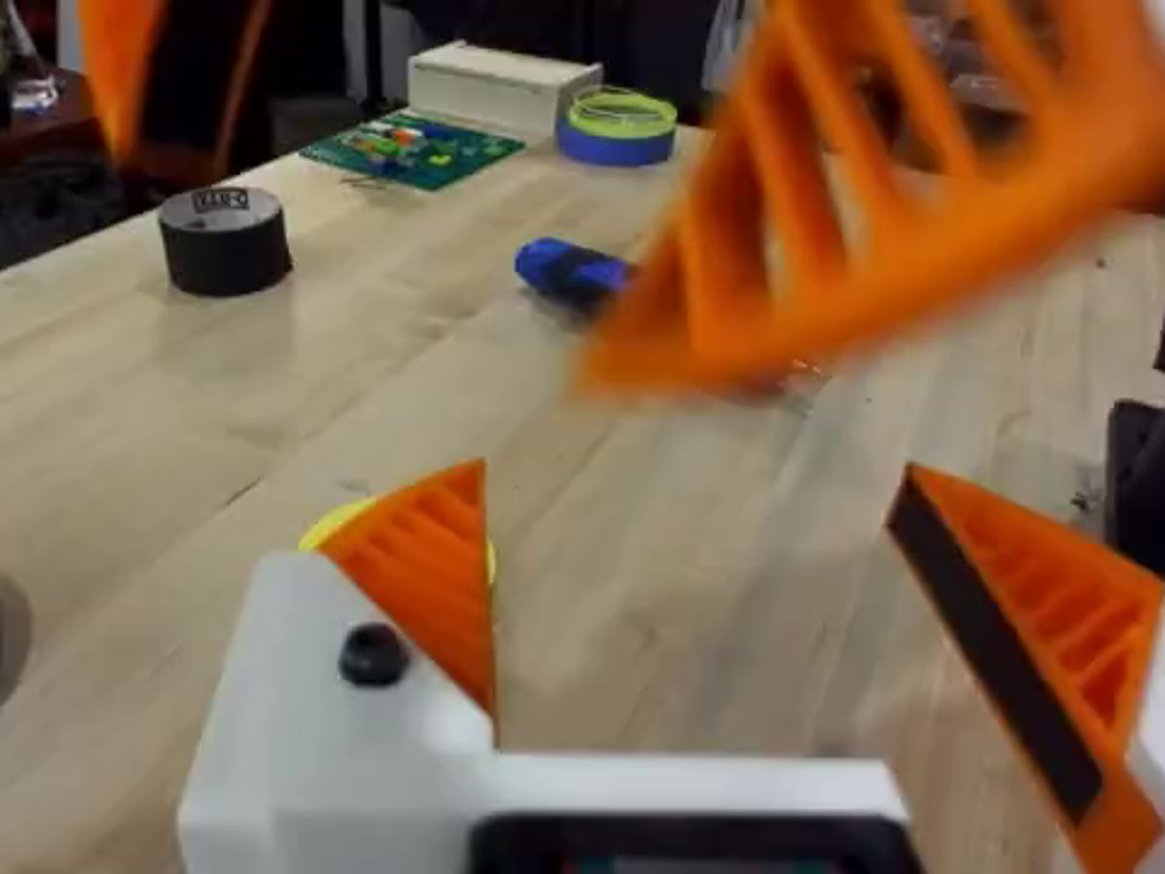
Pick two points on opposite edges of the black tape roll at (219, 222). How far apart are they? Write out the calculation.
Actual span ≈ 8.0 cm
Edges: (167, 252), (284, 230)
Span in pixels = sqrt((284 - 167)^2 + (252 - 230)^2) = 119 px
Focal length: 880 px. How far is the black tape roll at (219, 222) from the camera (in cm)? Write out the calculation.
Depth = focal length * actual span / span in pixels = 880 * 8.0 / 119 = 59.2 cm
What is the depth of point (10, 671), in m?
0.352
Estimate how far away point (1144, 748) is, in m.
0.128
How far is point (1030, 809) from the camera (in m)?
0.317
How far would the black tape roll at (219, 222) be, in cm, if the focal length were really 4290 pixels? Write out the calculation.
Depth = focal length * actual span / span in pixels = 4290 * 8.0 / 119 = 288.4 cm
